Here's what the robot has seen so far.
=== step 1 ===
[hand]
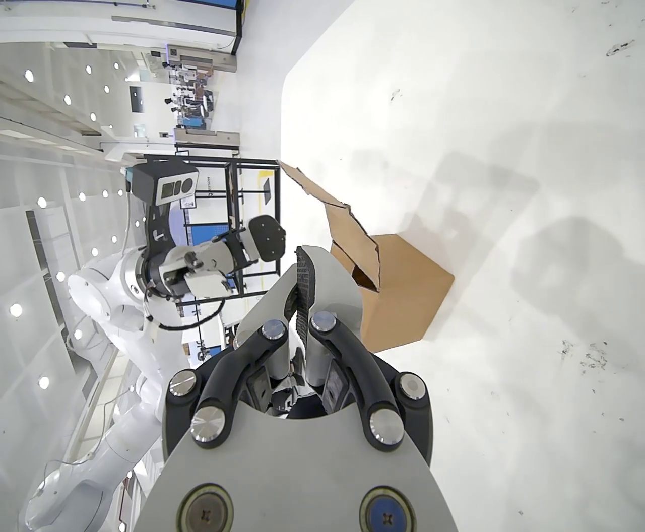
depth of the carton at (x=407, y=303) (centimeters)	20.4
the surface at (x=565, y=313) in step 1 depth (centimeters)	13.8
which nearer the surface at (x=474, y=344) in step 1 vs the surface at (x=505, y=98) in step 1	surface at (x=505, y=98) in step 1
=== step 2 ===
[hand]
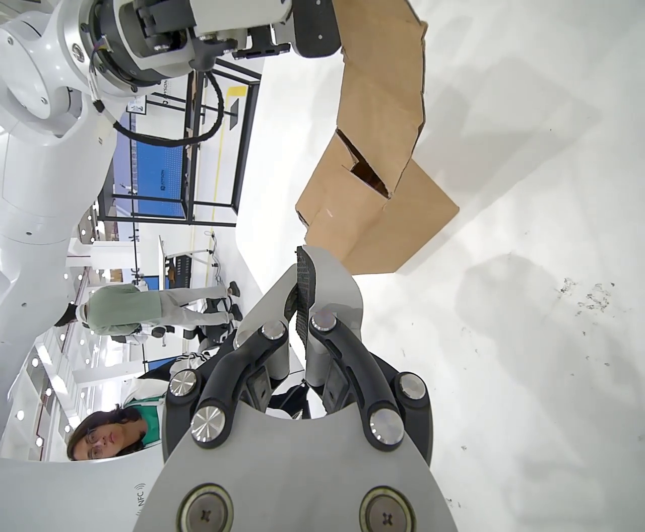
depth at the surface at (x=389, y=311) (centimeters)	24.4
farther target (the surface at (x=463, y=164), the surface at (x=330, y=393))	surface at (x=463, y=164)
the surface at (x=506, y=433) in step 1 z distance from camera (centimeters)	17.6
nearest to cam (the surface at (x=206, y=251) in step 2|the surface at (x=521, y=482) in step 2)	surface at (x=521, y=482) in step 2
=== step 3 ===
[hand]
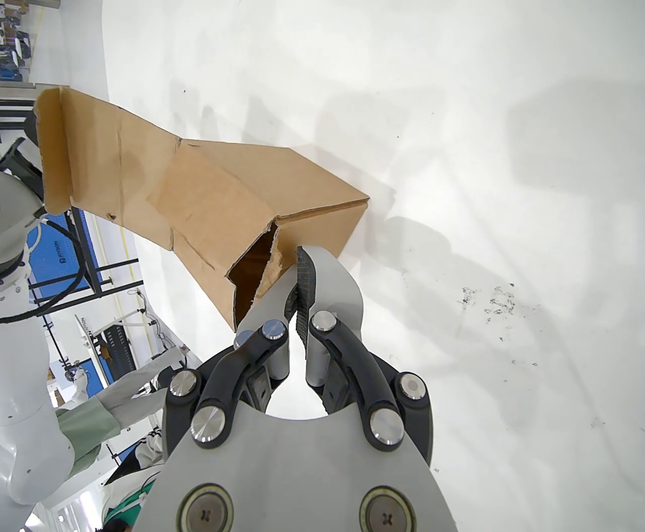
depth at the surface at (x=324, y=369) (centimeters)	8.4
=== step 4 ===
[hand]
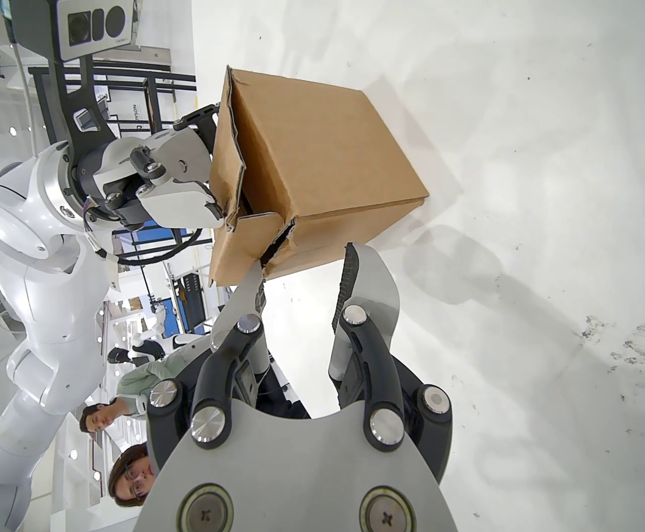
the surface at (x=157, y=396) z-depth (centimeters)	7.0
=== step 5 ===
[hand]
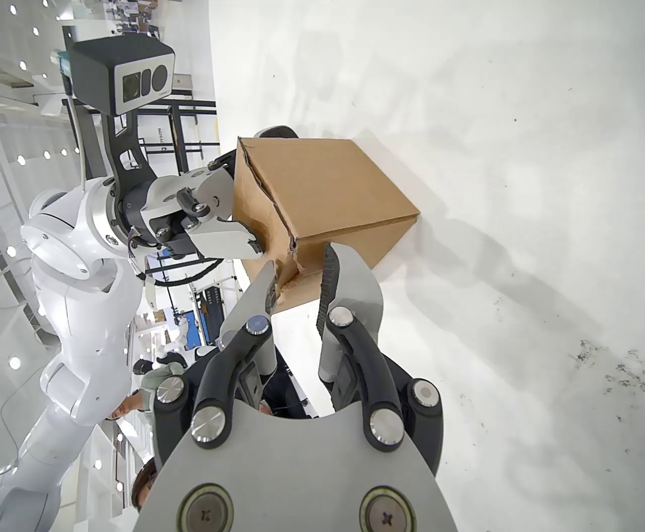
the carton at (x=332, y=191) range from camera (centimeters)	12.9
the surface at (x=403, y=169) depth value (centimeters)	14.0
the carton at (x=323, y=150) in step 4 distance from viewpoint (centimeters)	10.4
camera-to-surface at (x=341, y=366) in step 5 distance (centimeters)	8.2
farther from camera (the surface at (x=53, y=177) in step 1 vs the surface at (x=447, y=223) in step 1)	surface at (x=53, y=177) in step 1
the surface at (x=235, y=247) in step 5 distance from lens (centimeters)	14.6
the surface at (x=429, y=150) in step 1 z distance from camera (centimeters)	21.7
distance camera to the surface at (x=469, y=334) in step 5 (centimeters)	12.6
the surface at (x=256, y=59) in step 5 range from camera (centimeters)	26.8
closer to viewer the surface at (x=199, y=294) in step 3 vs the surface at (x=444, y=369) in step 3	surface at (x=444, y=369) in step 3
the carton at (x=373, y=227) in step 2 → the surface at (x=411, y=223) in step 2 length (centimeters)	3.5
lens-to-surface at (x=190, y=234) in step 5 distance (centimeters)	14.8
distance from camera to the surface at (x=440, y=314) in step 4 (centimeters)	13.3
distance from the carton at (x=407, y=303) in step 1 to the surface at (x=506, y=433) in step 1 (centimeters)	12.4
